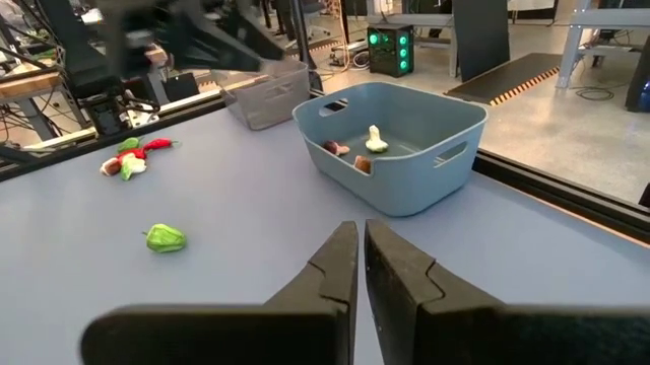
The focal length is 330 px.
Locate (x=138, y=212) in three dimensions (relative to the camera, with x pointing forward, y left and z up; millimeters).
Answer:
(426, 241, -39)

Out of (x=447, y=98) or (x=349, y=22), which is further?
(x=349, y=22)

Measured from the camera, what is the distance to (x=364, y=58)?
14.674ft

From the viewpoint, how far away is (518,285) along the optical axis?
25.5cm

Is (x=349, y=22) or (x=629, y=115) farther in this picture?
(x=349, y=22)

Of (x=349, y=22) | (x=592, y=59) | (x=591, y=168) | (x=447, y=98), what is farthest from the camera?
(x=349, y=22)

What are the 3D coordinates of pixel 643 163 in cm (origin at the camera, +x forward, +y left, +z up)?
(189.7, -186.8, 10.8)

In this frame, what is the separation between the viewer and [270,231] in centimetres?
35.4

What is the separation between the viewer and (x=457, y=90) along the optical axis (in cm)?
331.3

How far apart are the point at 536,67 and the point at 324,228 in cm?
417.2

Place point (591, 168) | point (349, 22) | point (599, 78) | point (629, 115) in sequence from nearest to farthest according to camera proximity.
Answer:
1. point (591, 168)
2. point (629, 115)
3. point (599, 78)
4. point (349, 22)

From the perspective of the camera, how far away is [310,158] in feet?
1.570

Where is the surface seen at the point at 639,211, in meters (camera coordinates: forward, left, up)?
(0.291, -0.282, -0.026)

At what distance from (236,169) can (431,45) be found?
3.986 metres

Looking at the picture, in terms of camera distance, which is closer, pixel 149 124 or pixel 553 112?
pixel 149 124

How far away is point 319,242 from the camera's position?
0.329 metres

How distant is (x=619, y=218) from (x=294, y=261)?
0.300 meters

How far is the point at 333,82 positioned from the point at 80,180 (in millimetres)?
3671

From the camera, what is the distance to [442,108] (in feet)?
1.282

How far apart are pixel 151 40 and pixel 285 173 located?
235 millimetres

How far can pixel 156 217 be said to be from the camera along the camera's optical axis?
1.340 ft

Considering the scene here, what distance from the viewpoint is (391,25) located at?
362.7 cm

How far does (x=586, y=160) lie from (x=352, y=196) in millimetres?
2268
